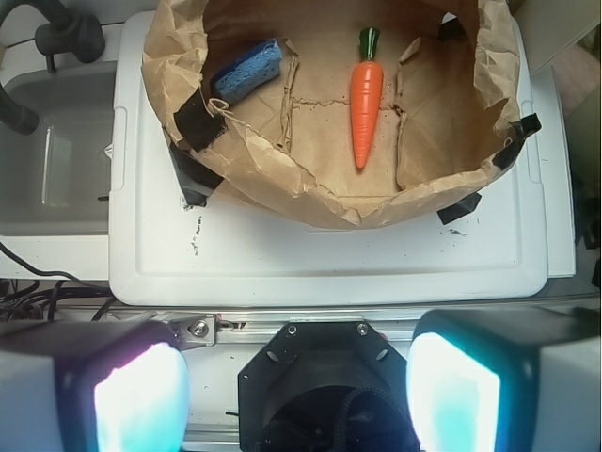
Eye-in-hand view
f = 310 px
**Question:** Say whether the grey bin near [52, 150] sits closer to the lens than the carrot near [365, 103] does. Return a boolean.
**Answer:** False

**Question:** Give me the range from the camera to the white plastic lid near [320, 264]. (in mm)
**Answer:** Somewhere near 279 millimeters.

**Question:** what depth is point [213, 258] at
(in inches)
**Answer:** It's roughly 11.1 inches from the lens.

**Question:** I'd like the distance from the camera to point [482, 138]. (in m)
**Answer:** 0.236 meters from the camera.

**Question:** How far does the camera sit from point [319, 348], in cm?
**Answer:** Roughly 25.9 centimeters.

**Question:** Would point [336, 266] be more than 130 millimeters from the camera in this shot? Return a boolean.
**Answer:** True

